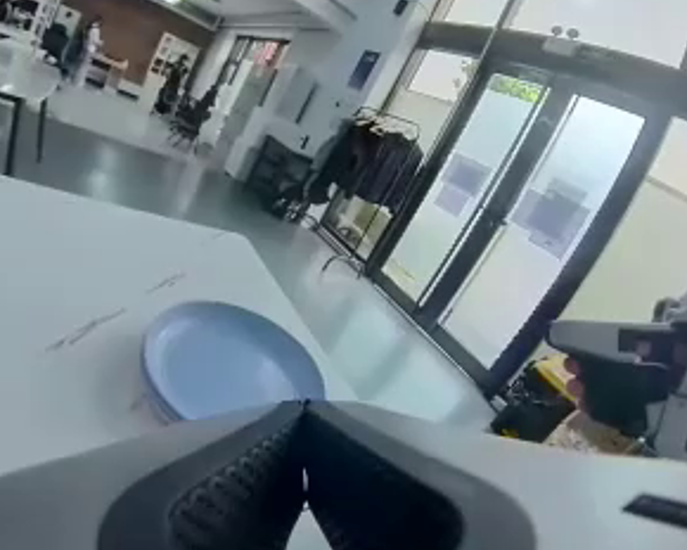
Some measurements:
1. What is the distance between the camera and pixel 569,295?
2.41 m.
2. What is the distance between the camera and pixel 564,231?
2.50 m.
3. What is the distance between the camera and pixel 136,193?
2.57 m.
